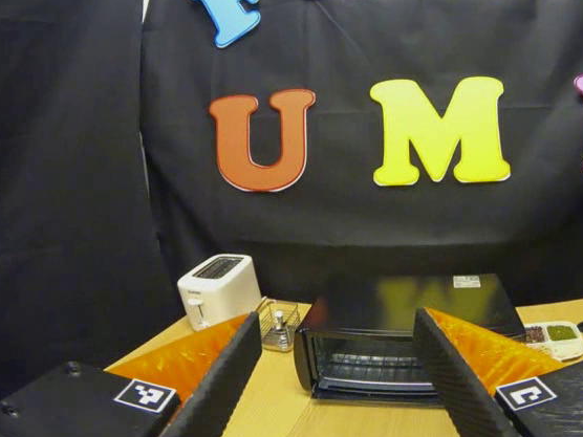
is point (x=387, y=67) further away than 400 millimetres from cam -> yes
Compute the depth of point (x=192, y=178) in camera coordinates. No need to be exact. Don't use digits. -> nine hundred six millimetres
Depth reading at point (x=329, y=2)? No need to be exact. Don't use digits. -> six hundred seventy-five millimetres
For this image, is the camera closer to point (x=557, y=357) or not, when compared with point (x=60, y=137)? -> yes
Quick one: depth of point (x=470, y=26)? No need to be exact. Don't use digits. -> five hundred eighty-four millimetres
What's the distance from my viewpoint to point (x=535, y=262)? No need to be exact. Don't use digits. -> six hundred sixty millimetres
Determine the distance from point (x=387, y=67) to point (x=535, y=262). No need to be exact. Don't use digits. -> six hundred sixty millimetres
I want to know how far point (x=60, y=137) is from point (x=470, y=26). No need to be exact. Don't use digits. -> one thousand ninety-four millimetres
